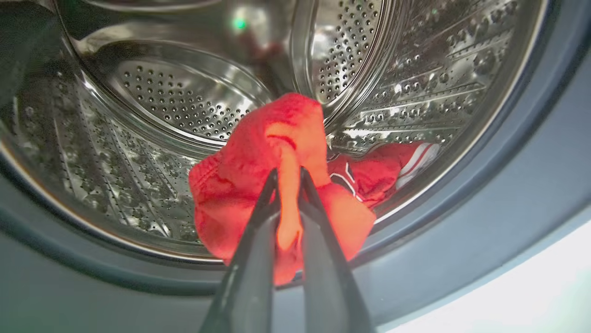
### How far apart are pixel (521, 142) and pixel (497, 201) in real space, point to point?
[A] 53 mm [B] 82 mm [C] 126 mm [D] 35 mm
[A]

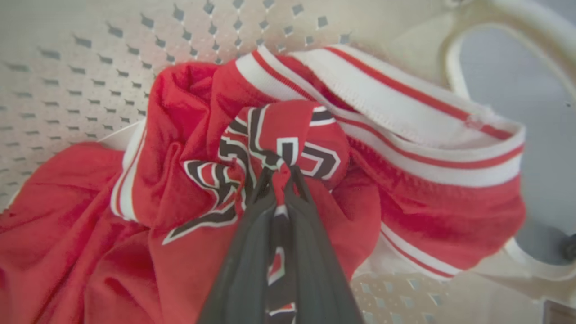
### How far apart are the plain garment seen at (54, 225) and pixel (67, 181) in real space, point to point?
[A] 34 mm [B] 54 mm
[A]

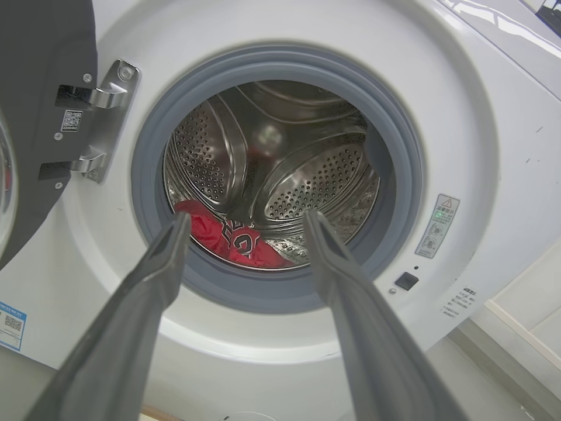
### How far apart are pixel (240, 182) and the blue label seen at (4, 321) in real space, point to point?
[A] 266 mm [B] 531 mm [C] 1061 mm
[B]

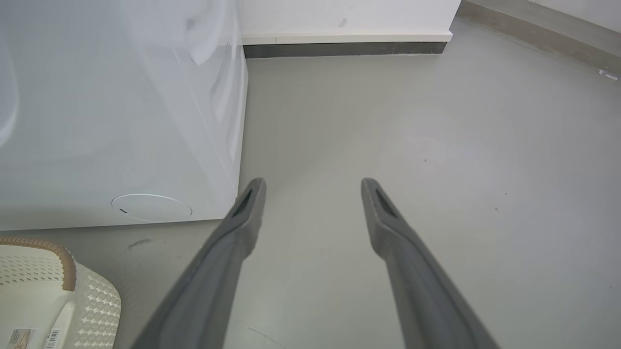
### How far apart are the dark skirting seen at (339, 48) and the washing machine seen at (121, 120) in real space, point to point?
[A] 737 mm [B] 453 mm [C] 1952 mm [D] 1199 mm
[A]

